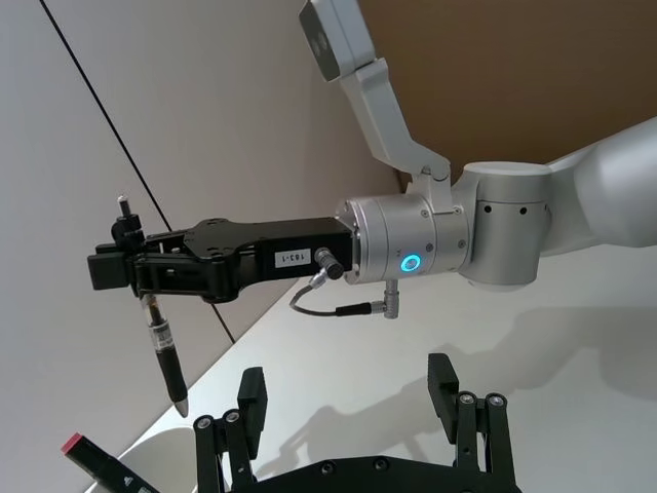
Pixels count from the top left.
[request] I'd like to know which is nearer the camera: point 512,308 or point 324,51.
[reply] I'd say point 324,51.
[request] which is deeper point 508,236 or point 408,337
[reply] Point 408,337 lies farther out.
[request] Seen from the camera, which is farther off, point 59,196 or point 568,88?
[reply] Point 568,88.
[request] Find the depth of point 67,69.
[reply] Approximately 0.424 meters.
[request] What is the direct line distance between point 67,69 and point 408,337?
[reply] I get 0.472 meters.
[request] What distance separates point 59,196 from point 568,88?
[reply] They're about 0.725 meters apart.
